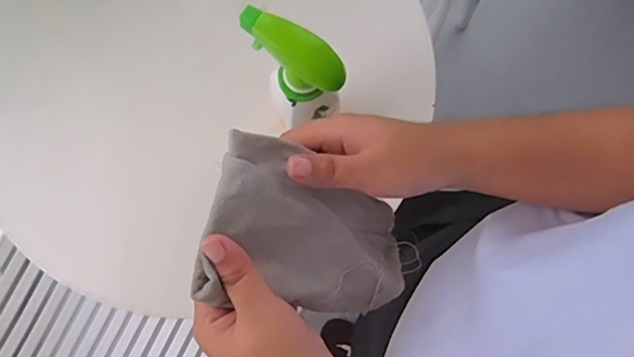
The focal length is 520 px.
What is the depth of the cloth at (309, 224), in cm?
31.5
